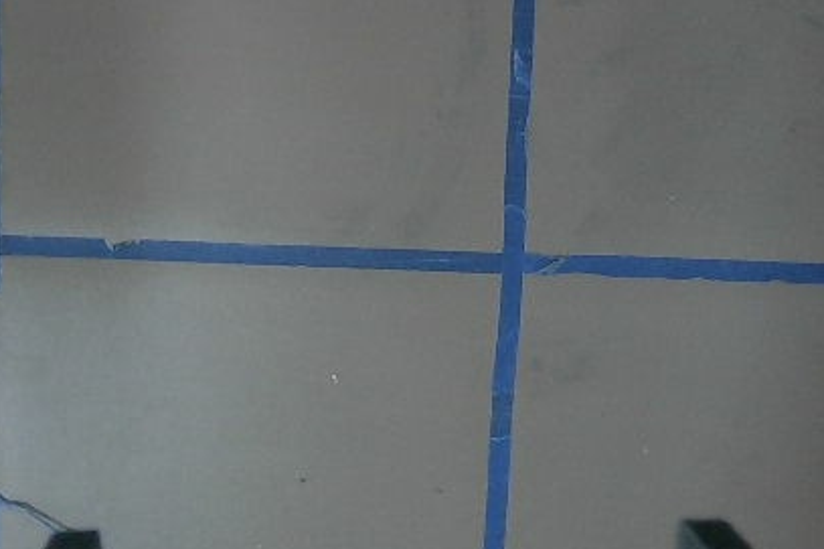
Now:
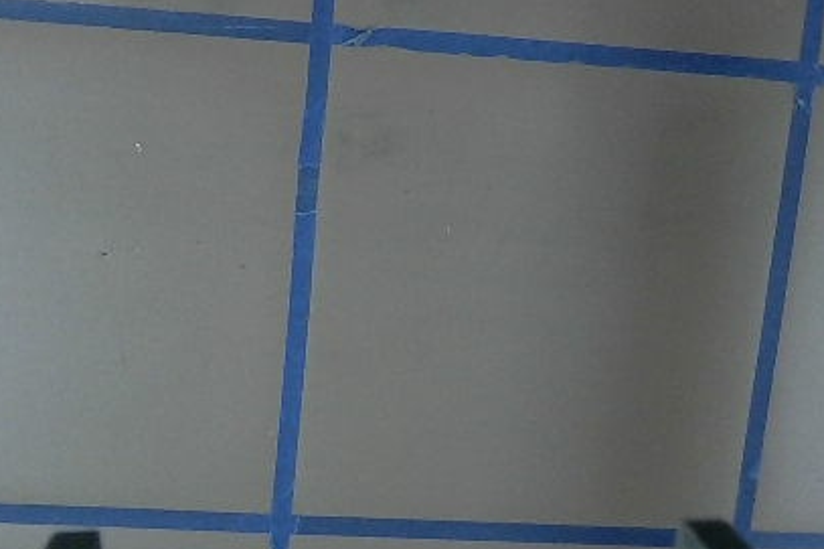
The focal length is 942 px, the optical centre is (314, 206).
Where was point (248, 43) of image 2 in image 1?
[439, 276]
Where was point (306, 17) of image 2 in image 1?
[497, 248]
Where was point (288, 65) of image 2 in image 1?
[480, 295]
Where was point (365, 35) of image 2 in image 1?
[557, 263]
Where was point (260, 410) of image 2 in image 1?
out of view
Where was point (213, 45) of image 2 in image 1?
[405, 279]
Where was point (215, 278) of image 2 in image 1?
[411, 503]
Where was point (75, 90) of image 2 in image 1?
[273, 326]
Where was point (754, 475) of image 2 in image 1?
out of view
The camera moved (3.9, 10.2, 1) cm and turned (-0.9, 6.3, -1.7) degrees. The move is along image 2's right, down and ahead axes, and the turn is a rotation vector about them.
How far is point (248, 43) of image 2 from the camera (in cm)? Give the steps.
Same point in image 1: (439, 276)
Lens distortion: small
With the camera's turn undone = (439, 276) rotated by (0.9, -6.3, 1.7) degrees = (333, 263)
Disparity in y = 263 - 43 = 220 px
Pixels from centre = 263 - 206 = 57 px
Depth = (focal length · move down - pixels from centre · move ahead) / disparity = (942 · 10.2 - 57 · 1) / 220 = (9608.4 - 57) / 220 = 9551.4 / 220 = 43.4 cm
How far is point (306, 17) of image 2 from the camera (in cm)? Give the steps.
Same point in image 1: (497, 248)
Lens distortion: small
With the camera's turn undone = (497, 248) rotated by (0.9, -6.3, 1.7) degrees = (390, 236)
Disparity in y = 236 - 17 = 219 px
Pixels from centre = 236 - 206 = 30 px
Depth = (focal length · move down - pixels from centre · move ahead) / disparity = (942 · 10.2 - 30 · 1) / 219 = (9608.4 - 30) / 219 = 9578.4 / 219 = 43.7 cm
